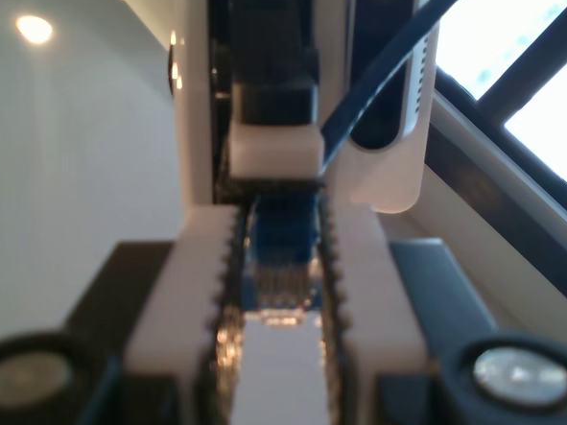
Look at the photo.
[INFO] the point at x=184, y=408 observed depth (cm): 7
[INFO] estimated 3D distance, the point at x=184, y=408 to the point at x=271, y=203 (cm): 6
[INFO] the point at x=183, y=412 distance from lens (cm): 7
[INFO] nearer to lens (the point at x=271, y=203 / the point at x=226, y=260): point at x=226, y=260
